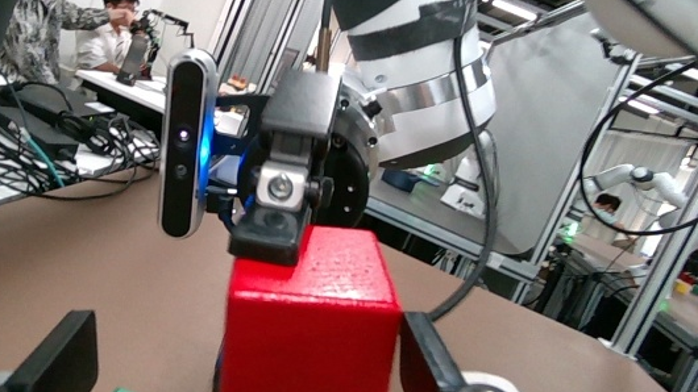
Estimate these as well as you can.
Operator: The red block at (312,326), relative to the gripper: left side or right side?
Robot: Right.
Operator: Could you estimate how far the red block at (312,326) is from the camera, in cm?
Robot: 15.4 cm.
